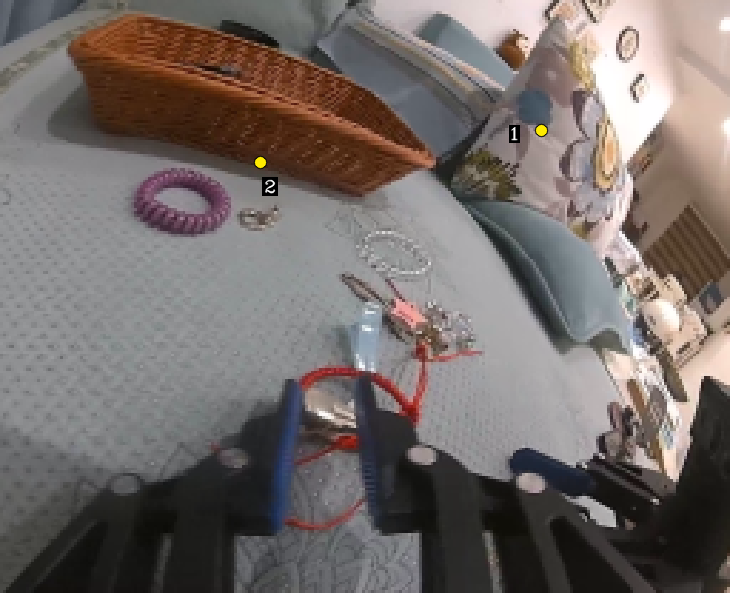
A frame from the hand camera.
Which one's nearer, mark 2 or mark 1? Mark 2.
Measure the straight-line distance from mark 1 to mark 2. Approx. 448 mm.
